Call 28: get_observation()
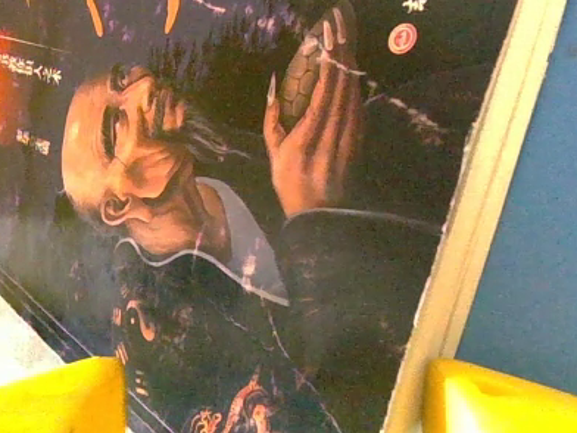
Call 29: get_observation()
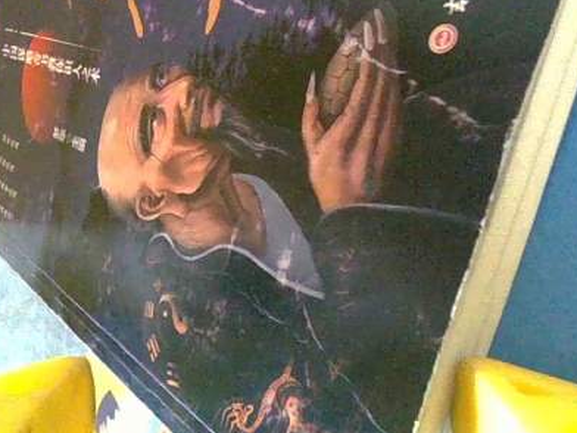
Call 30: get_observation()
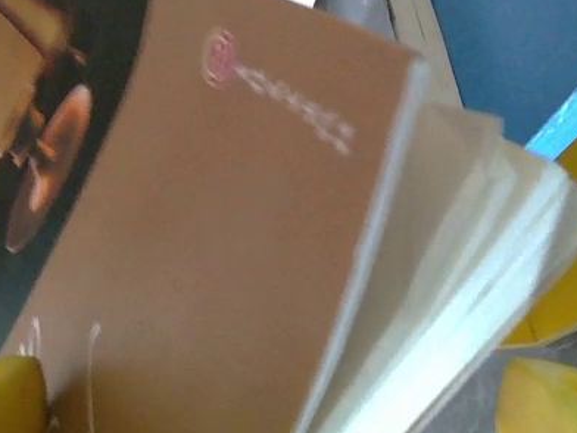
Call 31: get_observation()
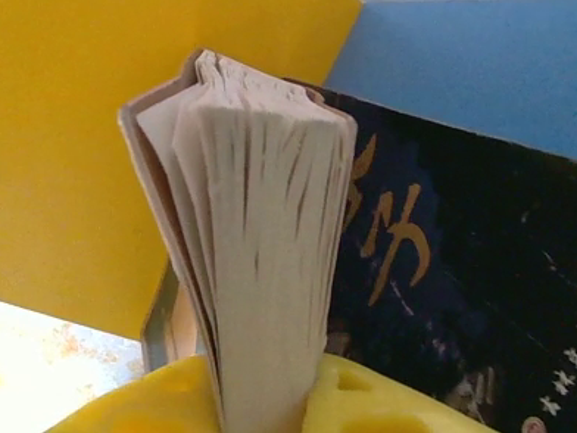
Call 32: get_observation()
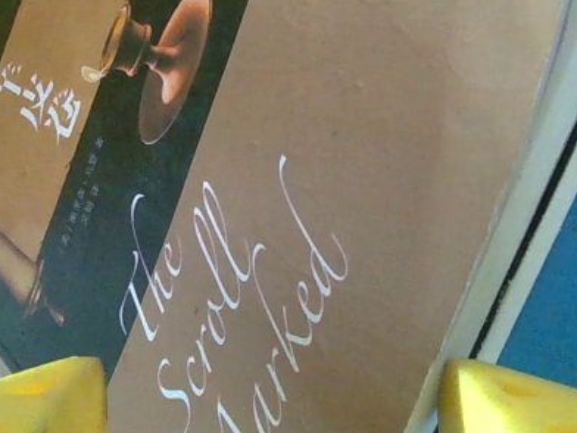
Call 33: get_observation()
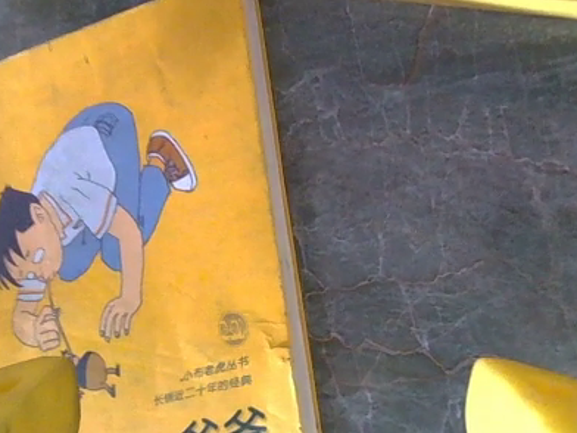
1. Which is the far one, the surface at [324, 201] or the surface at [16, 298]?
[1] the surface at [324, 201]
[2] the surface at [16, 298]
2
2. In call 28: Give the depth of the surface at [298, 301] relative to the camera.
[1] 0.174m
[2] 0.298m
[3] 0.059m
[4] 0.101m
4
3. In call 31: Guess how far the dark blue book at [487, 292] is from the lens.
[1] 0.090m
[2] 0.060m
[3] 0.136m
3
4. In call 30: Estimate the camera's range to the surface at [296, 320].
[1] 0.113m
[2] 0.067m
2
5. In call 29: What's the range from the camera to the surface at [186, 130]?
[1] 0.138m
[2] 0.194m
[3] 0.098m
1
